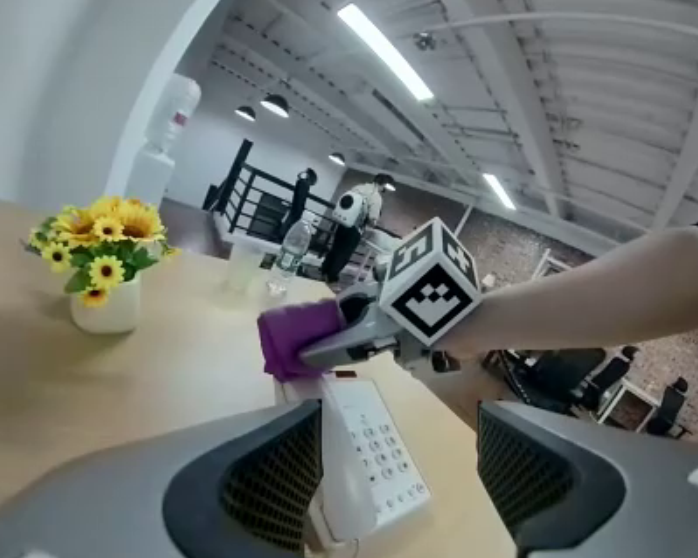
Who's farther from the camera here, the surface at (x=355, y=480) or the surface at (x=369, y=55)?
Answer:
The surface at (x=369, y=55).
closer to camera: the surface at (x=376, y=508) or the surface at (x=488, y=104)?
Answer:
The surface at (x=376, y=508).
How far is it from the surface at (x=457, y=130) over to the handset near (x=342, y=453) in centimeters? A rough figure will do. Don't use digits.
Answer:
Four hundred forty-five centimetres.
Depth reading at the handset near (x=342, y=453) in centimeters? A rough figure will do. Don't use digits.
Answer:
Twenty-six centimetres.
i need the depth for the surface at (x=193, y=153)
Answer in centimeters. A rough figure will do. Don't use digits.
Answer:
Four hundred sixty-five centimetres.
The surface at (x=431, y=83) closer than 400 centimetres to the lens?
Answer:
Yes.
